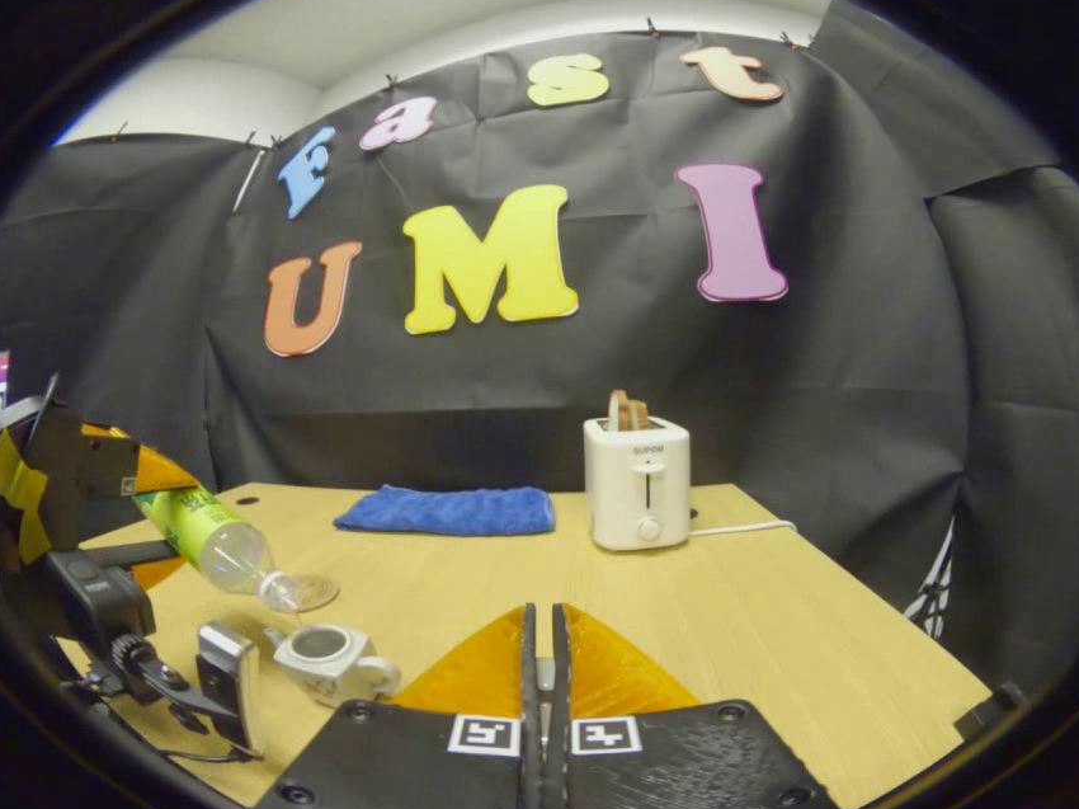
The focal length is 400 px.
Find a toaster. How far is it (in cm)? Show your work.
Pixel: (639, 459)
Endpoints: (585, 480), (689, 480)
Size in pixels = 689 − 585 = 104 px
Real size ≈ 12.9 cm
Distance from the camera = focal length × real size / size in pixels = 400 × 12.9 / 104 = 49.6 cm
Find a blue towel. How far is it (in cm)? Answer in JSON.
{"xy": [486, 512], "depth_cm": 62.4}
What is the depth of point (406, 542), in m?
0.538
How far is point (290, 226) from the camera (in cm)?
84.9
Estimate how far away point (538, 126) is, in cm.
66.8
